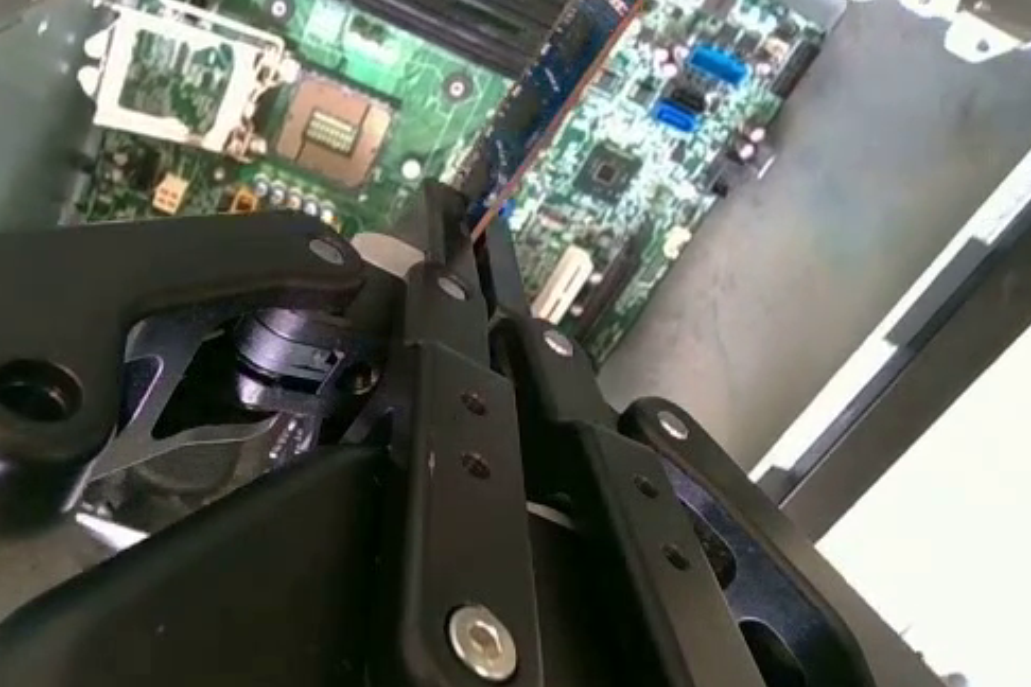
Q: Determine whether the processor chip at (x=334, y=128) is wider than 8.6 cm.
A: no
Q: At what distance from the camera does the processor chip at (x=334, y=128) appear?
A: 0.342 m.
